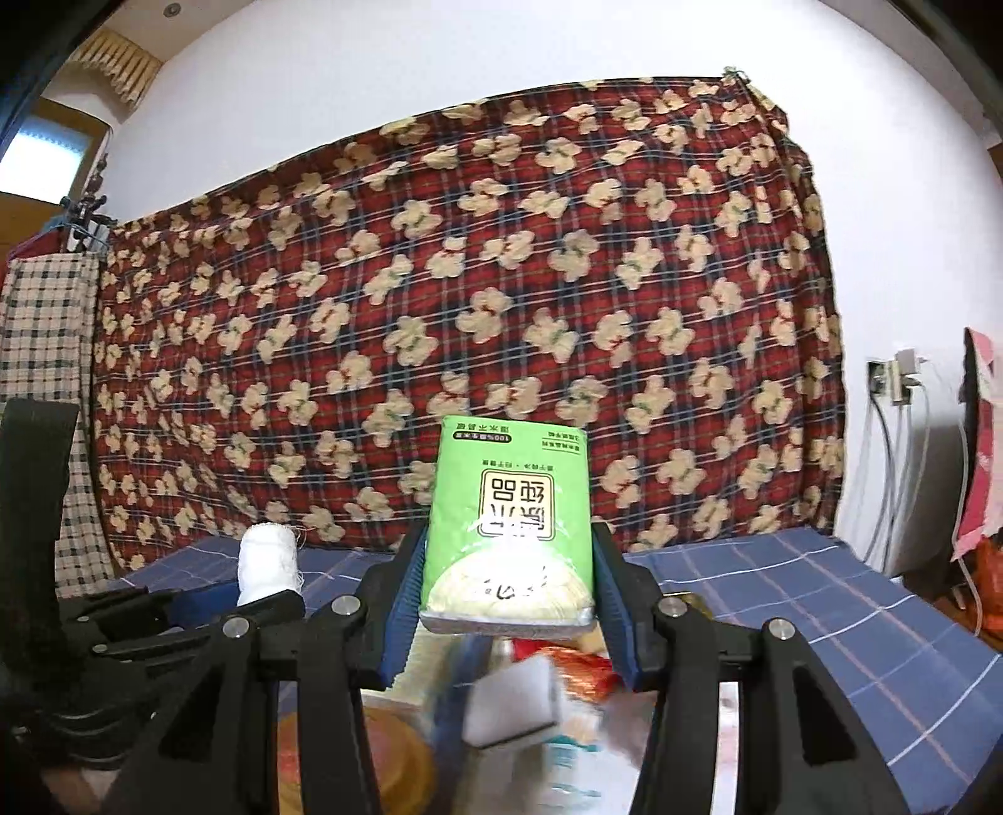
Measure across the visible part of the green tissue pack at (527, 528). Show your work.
Actual size: about 4.6 cm
Edge pixels: (429, 523), (590, 532)
Size in pixels = sqrt((590 - 429)^2 + (532 - 523)^2) = 161 px
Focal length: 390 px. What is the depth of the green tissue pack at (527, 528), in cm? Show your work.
Depth = focal length * actual size / size in pixels = 390 * 4.6 / 161 = 11.1 cm
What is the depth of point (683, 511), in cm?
55.1
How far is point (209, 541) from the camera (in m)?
0.587
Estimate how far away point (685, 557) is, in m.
0.509
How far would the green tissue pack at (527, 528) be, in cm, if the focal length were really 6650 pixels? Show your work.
Depth = focal length * actual size / size in pixels = 6650 * 4.6 / 161 = 190.0 cm
